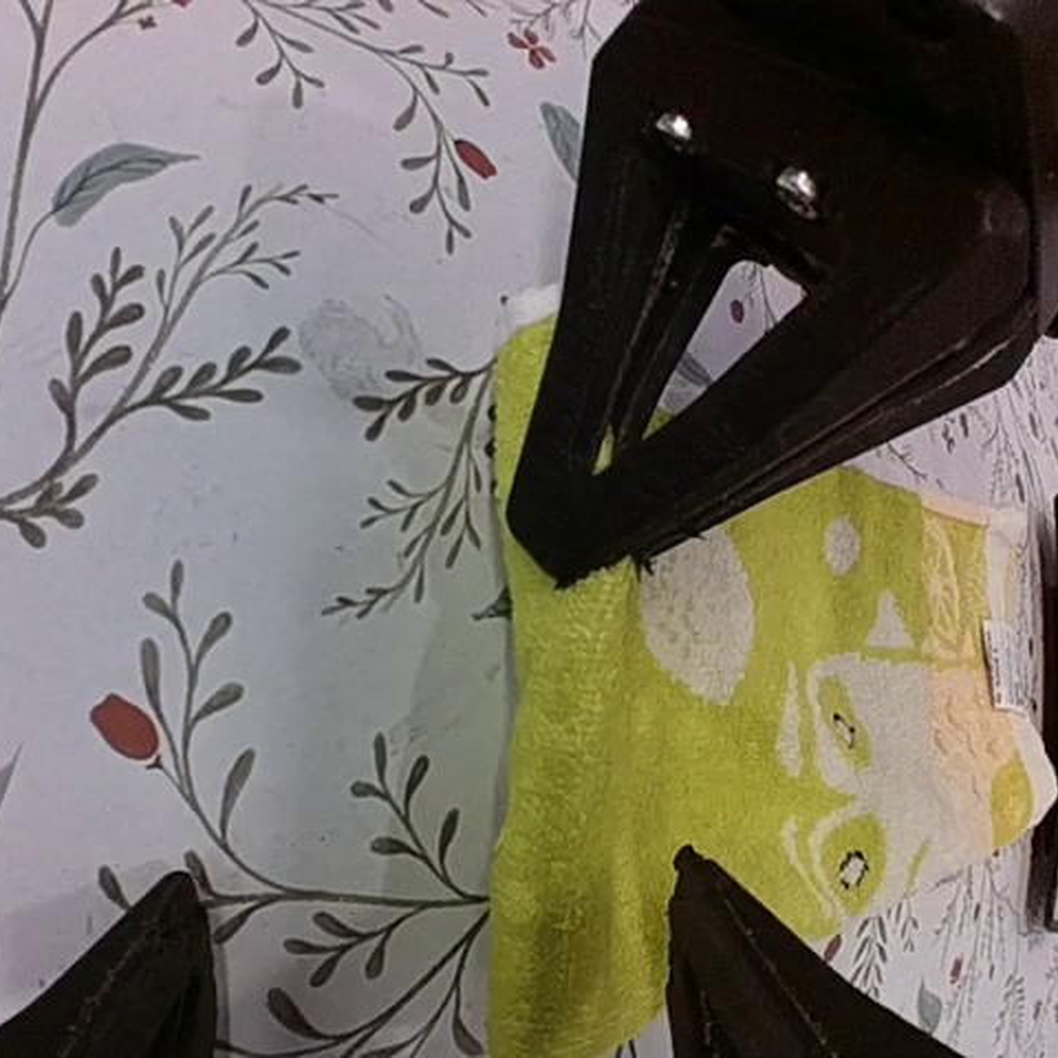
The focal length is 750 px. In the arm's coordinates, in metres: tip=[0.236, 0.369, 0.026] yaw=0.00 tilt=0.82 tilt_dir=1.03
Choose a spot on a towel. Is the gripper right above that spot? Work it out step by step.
Towel: at (763, 699)
Going straight down, the gripper lands at: (381, 880)
Gap right in the picture ≈ 0.078 m
Gap up in the picture ≈ 0.025 m
Picture right, in the arm's axes = (cos(yaw), sin(yaw)) = (cos(0.00), sin(0.00)) = (1.000, 0.000)
Picture up, in the arm's axes = (-sin(yaw), cos(yaw)) = (0.000, 1.000)
Move = gap right * picture right + gap up * picture up = 0.078 * (1.000, 0.000) + 0.025 * (0.000, 1.000) = (0.078, 0.025) m
Target = tip + move = (0.236, 0.369) + (0.078, 0.025) = (0.314, 0.394) m
Length of the move = sqrt(0.078^2 + 0.025^2) = 0.082 m
Lined up (within 0.02 m)? 0.082 >= 0.02, so no
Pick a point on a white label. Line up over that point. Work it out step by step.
White label: at (1012, 673)
Going straight down, the gripper lands at: (381, 880)
Gap right in the picture ≈ 0.230 m
Gap up in the picture ≈ 0.021 m
Picture right, in the arm's axes = (cos(yaw), sin(yaw)) = (cos(0.00), sin(0.00)) = (1.000, 0.000)
Picture up, in the arm's axes = (-sin(yaw), cos(yaw)) = (0.000, 1.000)
Move = gap right * picture right + gap up * picture up = 0.230 * (1.000, 0.000) + 0.021 * (0.000, 1.000) = (0.230, 0.021) m
Target = tip + move = (0.236, 0.369) + (0.230, 0.021) = (0.466, 0.390) m
Length of the move = sqrt(0.230^2 + 0.021^2) = 0.231 m
Lined up already (within 0.02 m)? 0.231 >= 0.02, so no
